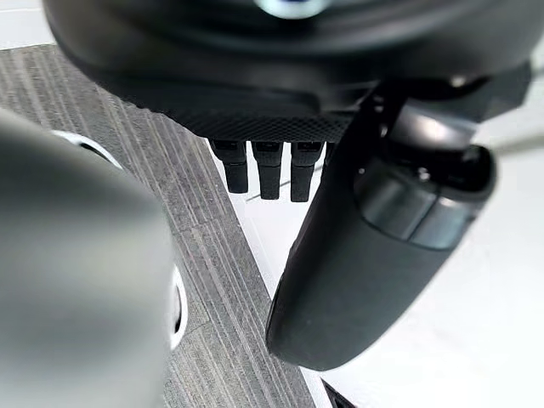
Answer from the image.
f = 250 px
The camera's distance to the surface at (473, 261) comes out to 0.174 m.
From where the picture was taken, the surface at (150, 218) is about 0.090 m away.
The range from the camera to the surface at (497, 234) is 0.155 m.
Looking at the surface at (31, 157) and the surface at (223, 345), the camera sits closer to the surface at (31, 157).
